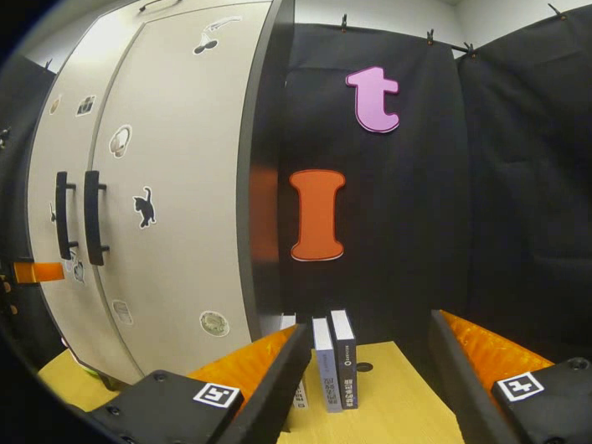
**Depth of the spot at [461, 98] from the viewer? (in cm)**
From where the picture was taken, the spot at [461, 98] is about 79.9 cm away.

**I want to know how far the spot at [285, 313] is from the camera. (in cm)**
The estimated depth of the spot at [285, 313] from the camera is 84.5 cm.

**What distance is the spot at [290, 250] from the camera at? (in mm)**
From where the picture was taken, the spot at [290, 250] is about 829 mm away.

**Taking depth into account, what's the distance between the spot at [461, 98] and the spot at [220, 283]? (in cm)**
Measured point to point, the spot at [461, 98] and the spot at [220, 283] are 108.7 cm apart.

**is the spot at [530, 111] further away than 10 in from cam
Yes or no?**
Yes.

